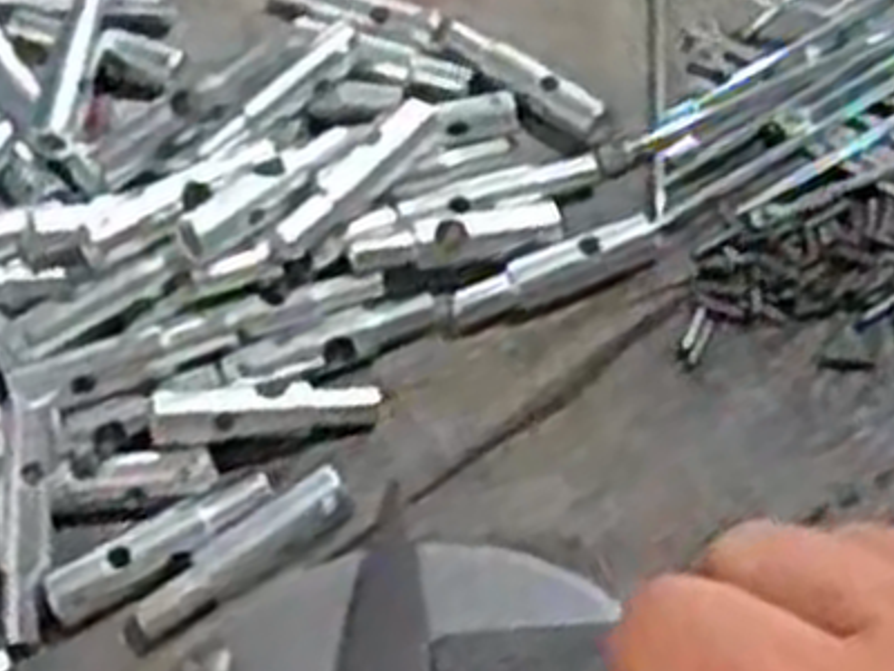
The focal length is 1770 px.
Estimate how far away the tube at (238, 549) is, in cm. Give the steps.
Edge pixels: (125, 635), (346, 487)
True size ≈ 5.7 cm
Size in the image = √((346 - 125)² + (635 - 487)²) = 266 px
Depth = focal length · true size / size in the image = 1770 · 5.7 / 266 = 37.9 cm
